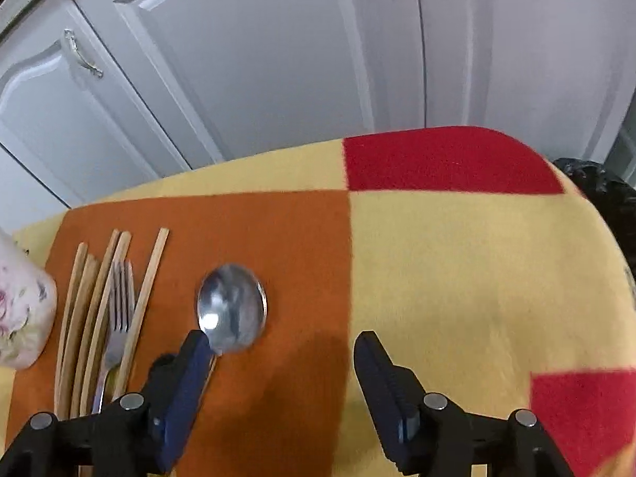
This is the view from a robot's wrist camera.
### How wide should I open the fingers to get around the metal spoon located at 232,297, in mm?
Around 33mm, I'd say.

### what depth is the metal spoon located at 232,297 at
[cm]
The depth is 14.1cm.

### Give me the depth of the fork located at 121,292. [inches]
Somewhere near 7.3in.

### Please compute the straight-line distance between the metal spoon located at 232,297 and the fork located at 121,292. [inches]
I'd say 3.5in.

